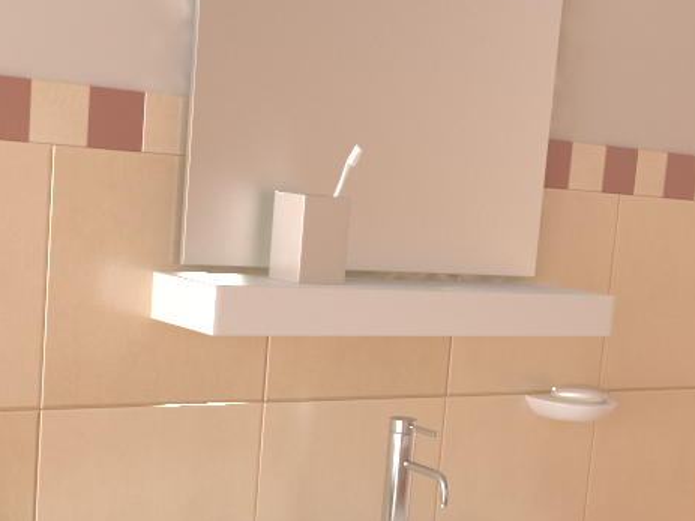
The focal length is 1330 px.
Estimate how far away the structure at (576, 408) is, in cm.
173.4
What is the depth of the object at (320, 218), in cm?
141.8
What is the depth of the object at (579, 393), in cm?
173.2
